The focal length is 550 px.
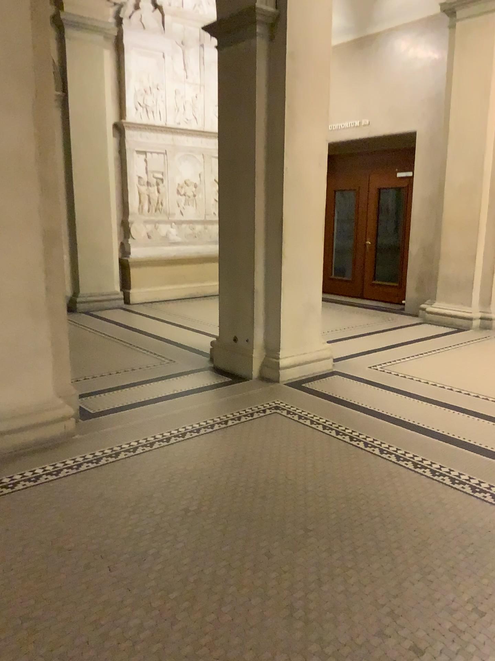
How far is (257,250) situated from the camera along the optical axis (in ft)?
16.1

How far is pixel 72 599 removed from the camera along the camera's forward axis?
2.17 meters

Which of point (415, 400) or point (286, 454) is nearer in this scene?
point (286, 454)

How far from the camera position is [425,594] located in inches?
87.1

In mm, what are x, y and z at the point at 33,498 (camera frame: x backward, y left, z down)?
(-2922, 1134, 931)

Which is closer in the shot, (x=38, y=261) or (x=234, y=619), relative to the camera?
(x=234, y=619)

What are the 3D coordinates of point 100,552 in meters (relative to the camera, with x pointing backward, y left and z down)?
(-2.46, 0.65, 1.03)

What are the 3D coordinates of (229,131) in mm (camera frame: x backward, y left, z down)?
(-4867, 151, -1696)

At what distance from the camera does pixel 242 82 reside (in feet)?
15.3

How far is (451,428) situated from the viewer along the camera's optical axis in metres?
3.89

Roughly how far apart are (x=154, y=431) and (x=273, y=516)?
1310mm

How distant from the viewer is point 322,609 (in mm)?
2125

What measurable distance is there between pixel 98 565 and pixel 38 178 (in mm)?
2363

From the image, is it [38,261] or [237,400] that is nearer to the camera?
[38,261]

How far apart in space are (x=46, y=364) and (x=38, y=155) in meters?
1.36

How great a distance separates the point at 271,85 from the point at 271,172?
2.37 ft

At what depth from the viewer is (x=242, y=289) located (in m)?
4.98

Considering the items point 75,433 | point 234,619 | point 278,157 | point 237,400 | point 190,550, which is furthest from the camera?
point 278,157

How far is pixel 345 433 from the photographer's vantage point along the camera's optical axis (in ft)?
12.5

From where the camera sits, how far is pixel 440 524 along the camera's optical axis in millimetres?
2707

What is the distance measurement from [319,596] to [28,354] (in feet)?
7.93

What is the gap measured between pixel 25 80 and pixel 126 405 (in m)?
2.37

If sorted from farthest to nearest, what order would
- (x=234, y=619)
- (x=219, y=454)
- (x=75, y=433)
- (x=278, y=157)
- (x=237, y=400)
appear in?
(x=278, y=157)
(x=237, y=400)
(x=75, y=433)
(x=219, y=454)
(x=234, y=619)
